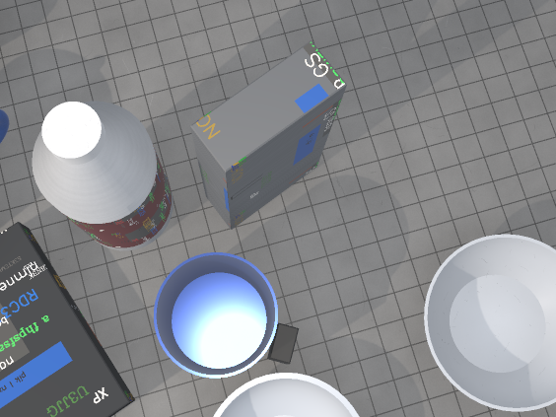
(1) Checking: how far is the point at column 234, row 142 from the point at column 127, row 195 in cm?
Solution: 7.7
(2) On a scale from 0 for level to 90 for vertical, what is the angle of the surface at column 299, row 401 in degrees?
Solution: 33
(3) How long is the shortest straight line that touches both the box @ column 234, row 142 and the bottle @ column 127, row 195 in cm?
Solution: 2.4
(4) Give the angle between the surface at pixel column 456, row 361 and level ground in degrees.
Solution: 50
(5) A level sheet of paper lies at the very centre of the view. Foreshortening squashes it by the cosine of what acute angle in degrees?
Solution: 11
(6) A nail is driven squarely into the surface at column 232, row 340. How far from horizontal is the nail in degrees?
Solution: 90
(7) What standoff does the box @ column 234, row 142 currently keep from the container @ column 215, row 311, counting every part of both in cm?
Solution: 2.7
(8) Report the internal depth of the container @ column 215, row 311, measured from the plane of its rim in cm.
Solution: 6.7
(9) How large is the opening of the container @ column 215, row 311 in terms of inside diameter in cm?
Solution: 7.5
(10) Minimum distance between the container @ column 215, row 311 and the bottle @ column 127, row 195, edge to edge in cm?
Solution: 3.6
